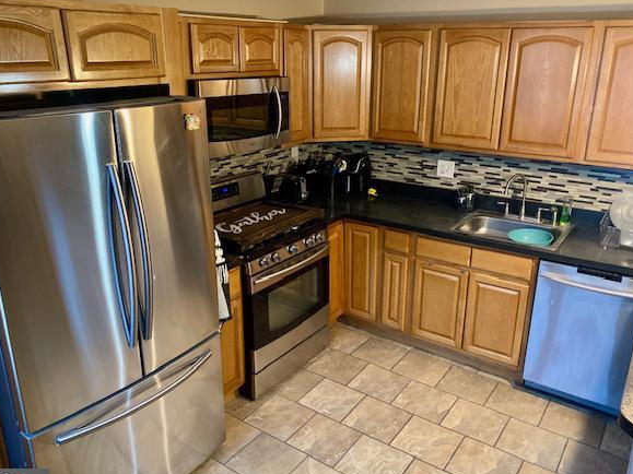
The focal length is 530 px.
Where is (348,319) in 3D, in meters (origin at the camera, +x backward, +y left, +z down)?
(-3.78, -0.22, 0.58)

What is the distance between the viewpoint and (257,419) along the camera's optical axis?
2835mm

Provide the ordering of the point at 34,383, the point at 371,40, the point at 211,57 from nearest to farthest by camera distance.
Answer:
the point at 34,383 < the point at 211,57 < the point at 371,40

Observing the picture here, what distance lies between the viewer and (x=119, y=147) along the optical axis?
178cm

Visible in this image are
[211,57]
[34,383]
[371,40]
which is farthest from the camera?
[371,40]

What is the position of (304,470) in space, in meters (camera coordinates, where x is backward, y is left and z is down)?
(-2.50, 0.06, 1.09)

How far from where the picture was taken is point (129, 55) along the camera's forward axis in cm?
214

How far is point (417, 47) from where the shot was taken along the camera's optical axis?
319cm

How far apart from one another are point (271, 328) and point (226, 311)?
1.68 ft

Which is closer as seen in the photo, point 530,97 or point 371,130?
point 530,97

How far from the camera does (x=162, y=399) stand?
217 centimetres

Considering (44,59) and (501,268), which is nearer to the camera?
(44,59)

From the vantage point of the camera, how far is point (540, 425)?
2803 mm

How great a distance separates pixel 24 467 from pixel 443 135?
2.68 meters

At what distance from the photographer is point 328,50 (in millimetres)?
3324

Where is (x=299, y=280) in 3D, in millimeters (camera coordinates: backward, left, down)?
(-3112, 102, 251)

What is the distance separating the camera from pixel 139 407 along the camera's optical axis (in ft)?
6.79

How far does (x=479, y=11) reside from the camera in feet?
10.7

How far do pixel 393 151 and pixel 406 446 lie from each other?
6.63 ft

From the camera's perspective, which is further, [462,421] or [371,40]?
[371,40]

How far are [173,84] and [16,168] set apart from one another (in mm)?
1009

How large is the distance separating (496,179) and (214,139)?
6.07 ft

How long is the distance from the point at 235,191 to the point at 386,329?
1.35 metres
